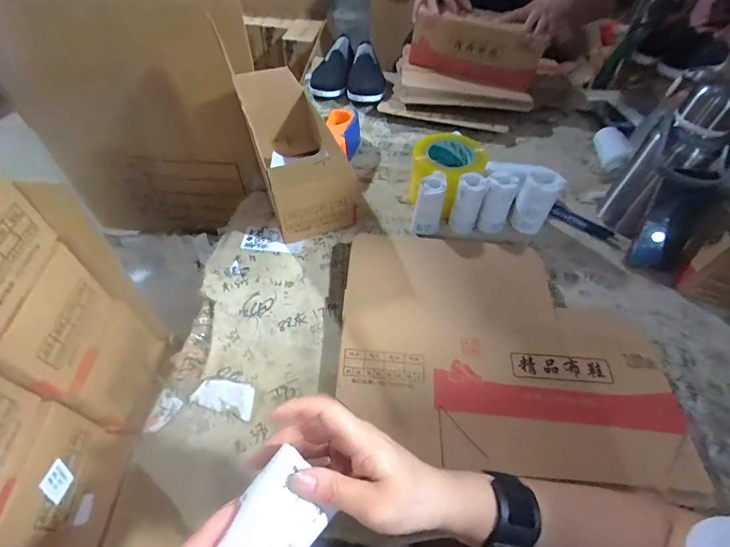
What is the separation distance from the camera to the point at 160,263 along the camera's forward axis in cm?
95.0

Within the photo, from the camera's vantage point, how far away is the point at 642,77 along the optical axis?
1227mm

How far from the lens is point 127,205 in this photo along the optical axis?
1053mm

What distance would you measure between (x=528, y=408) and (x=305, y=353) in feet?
0.96

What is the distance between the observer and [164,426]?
17.66 inches

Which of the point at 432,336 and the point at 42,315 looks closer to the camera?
the point at 42,315

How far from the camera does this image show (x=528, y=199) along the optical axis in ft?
2.13

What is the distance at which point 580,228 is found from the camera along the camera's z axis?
28.33 inches

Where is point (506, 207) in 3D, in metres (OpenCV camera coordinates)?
(0.238, -0.112, 0.646)

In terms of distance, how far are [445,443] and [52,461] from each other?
428 millimetres

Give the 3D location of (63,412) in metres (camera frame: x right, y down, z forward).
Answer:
(-0.341, 0.157, 0.434)

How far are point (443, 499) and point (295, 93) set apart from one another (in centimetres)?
74.8

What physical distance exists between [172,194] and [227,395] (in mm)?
749

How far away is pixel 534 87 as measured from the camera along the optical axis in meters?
0.97

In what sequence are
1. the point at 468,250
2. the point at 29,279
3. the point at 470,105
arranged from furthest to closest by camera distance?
1. the point at 470,105
2. the point at 468,250
3. the point at 29,279

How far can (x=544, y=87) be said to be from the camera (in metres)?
0.94

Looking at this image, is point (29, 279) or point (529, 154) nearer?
point (29, 279)

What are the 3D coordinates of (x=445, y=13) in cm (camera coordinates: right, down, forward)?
(19.3, -62.5, 92.3)

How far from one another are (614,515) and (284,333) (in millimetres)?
405

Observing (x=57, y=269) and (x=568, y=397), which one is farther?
(x=568, y=397)

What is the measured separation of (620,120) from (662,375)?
2.769 ft

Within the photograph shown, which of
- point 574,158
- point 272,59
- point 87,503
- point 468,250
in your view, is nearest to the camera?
point 87,503

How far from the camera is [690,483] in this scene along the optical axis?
438 millimetres
